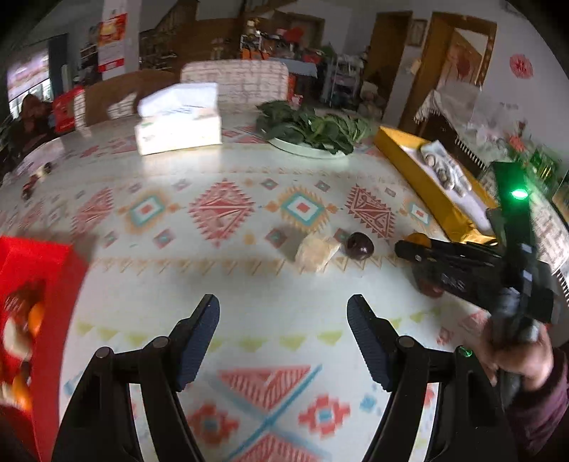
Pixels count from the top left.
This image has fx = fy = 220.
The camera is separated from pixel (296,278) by 19 cm.
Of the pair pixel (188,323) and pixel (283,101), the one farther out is pixel (283,101).
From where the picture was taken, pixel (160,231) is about 20 cm away.
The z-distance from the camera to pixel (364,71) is 267 cm.
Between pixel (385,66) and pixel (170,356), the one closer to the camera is pixel (170,356).
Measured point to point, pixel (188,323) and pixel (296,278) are 12 cm apart.
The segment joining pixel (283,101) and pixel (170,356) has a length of 44 cm.
